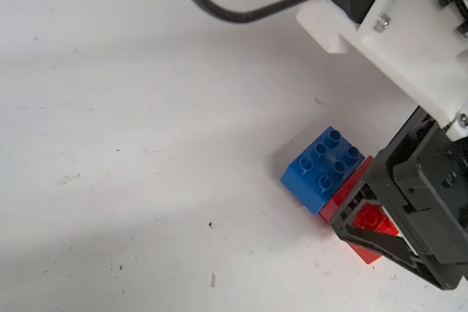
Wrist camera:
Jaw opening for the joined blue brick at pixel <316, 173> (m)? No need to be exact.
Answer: ~0.03 meters
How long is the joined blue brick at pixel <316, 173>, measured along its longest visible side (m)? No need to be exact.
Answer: ~0.05 meters
